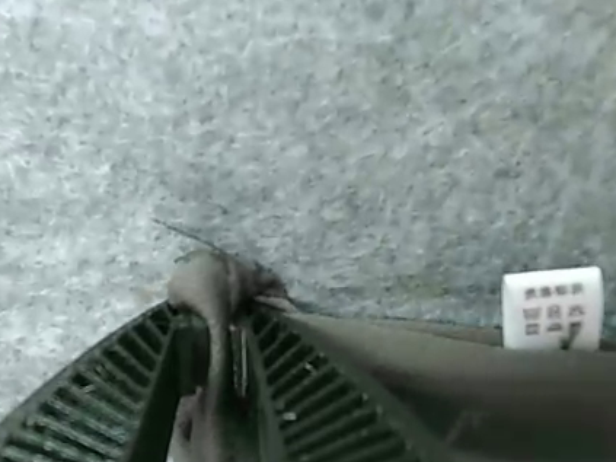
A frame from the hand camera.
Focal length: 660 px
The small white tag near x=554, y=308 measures 0.016m across.
